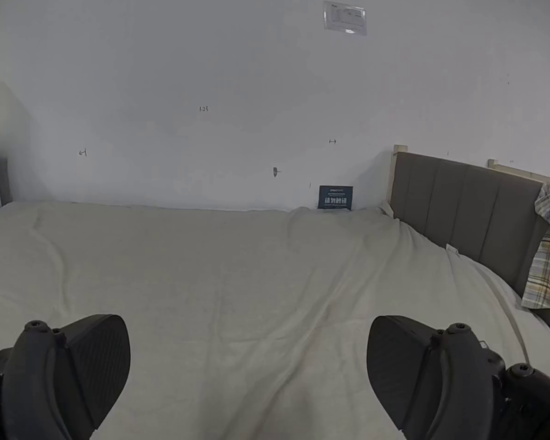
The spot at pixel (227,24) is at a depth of 974 millimetres.
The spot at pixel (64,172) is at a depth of 1083 millimetres.
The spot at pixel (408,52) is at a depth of 1098 millimetres.
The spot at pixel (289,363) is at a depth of 398 millimetres.
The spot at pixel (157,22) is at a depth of 922 millimetres.
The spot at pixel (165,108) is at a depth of 1067 millimetres.
